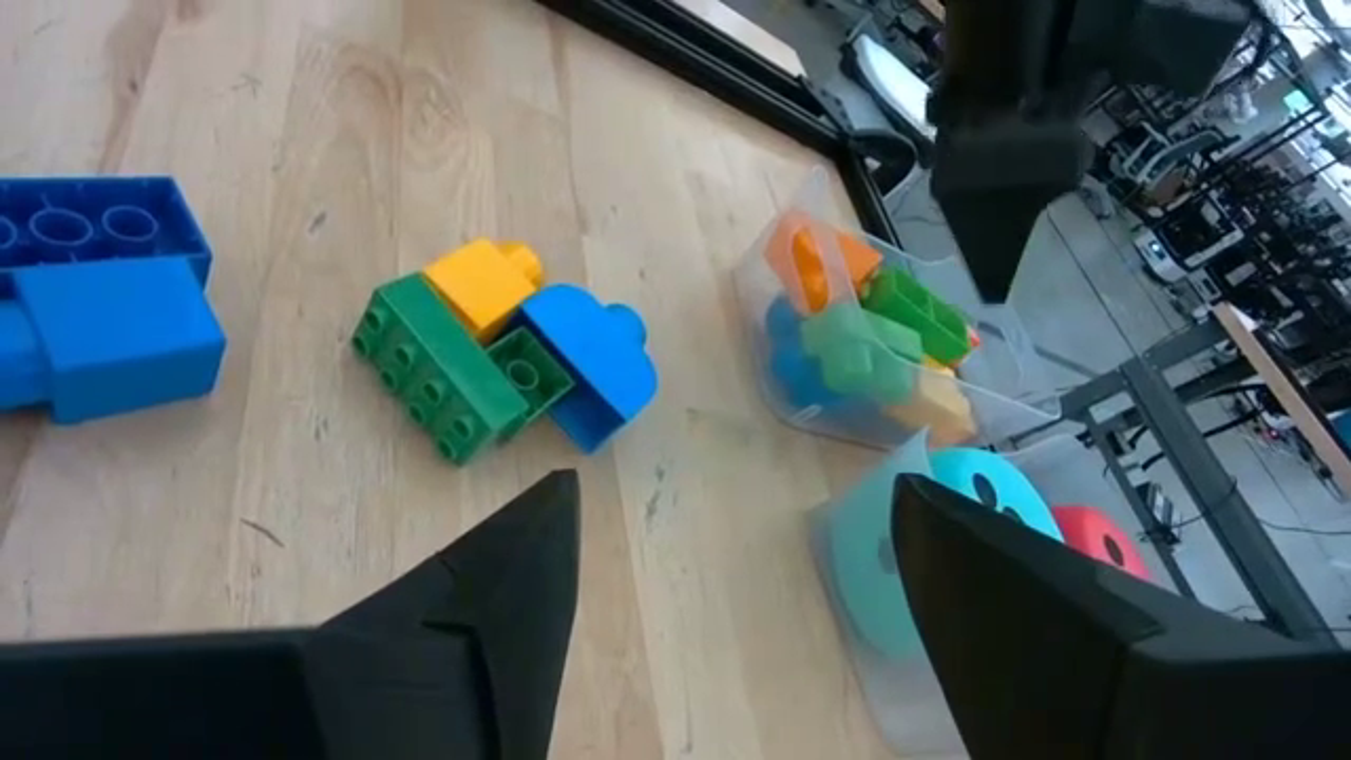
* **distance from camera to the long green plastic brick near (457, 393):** 23 cm
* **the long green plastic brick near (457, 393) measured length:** 6 cm
